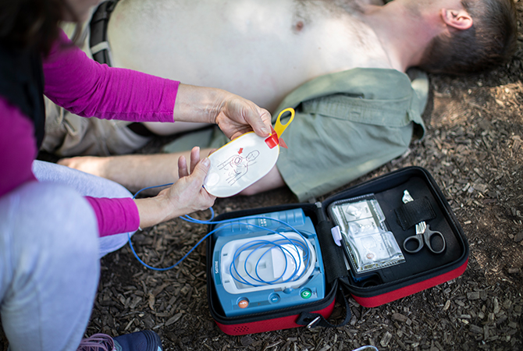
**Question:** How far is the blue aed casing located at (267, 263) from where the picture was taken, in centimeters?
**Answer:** about 68.9 centimeters

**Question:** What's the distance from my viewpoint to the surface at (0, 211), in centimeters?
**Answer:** about 46.0 centimeters

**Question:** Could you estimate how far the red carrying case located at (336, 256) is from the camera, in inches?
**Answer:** about 27.4 inches

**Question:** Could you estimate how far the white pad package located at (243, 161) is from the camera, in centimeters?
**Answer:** about 68.4 centimeters

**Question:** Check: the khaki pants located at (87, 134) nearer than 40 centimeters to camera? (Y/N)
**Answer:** N

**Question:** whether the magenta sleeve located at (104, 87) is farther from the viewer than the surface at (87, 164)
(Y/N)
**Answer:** N

